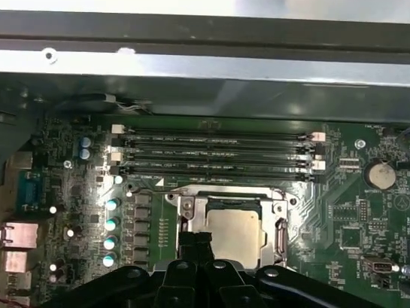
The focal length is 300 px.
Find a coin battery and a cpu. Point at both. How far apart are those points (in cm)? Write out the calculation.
Coin battery: pixel (381, 175), depth ≈ 22.4 cm
Cpu: pixel (234, 232), depth ≈ 22.0 cm
Gap across the image ≈ 11.9 cm
Depth gap = 22.4 − 22.0 = 0.4 cm
Distance = √(gap across the image² + depth gap²) = √(11.9² + 0.4²) = 11.9 cm
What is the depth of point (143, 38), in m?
0.087
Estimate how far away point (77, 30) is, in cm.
8.8
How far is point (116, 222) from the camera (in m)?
0.227
